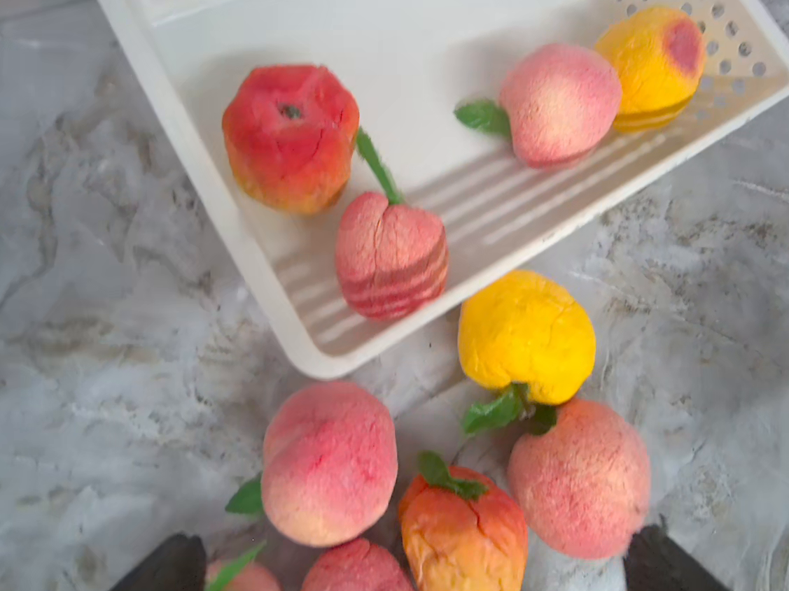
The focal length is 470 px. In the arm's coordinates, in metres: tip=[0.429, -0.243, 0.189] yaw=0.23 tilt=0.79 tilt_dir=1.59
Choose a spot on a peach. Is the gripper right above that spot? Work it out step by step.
Peach: pixel (332, 467)
Going straight down, the gripper lands at: (361, 497)
Gap right in the picture ~ -0.013 m
Gap up in the picture ~ 0.011 m
Picture right, in the arm's axes = (cos(yaw), sin(yaw)) = (cos(0.23), sin(0.23)) = (0.974, 0.228)
Picture up, in the arm's axes = (-sin(yaw), cos(yaw)) = (-0.228, 0.974)
Move = gap right * picture right + gap up * picture up = -0.013 * (0.974, 0.228) + 0.011 * (-0.228, 0.974) = (-0.015, 0.008) m
New position = tip + move = (0.429, -0.243) + (-0.015, 0.008) = (0.414, -0.235) m
Distance to move = sqrt((-0.015)**2 + 0.008**2) = 0.017 m
Lined up (within 0.02 m)? 0.017 < 0.02, so yes
